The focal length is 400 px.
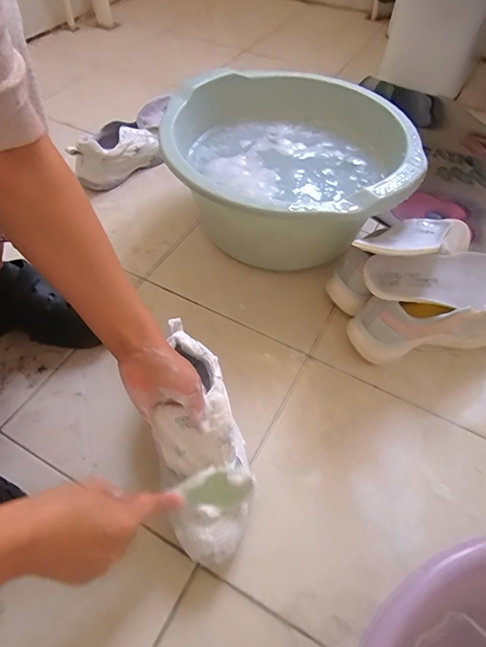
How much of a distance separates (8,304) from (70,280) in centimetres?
33.5

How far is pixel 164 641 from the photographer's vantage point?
392 mm

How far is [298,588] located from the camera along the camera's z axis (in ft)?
1.376

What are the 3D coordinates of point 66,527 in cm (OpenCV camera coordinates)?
(-13.4, 15.6, 30.5)

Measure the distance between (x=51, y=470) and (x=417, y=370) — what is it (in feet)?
1.653

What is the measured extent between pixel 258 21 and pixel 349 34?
39.4 centimetres

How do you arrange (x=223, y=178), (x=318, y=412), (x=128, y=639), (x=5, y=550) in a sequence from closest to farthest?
(x=5, y=550)
(x=128, y=639)
(x=318, y=412)
(x=223, y=178)

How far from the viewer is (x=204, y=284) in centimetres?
65.4

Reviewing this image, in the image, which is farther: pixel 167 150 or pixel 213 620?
pixel 167 150

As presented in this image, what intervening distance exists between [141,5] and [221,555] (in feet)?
6.421

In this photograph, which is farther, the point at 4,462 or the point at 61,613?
the point at 4,462

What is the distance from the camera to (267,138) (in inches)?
28.70

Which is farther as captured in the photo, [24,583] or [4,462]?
[4,462]

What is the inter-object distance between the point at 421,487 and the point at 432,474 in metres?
0.022

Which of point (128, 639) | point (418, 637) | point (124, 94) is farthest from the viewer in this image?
point (124, 94)

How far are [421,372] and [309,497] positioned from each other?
24.5 centimetres

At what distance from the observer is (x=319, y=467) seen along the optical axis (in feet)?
1.625

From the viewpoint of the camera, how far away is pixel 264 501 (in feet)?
1.525

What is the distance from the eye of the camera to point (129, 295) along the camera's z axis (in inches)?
15.21

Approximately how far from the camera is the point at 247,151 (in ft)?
2.278

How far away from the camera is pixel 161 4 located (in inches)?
63.00

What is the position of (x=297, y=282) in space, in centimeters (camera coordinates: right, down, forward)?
(9.1, -6.9, 66.7)

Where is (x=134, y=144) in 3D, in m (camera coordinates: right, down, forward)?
(-0.218, -0.362, 0.806)
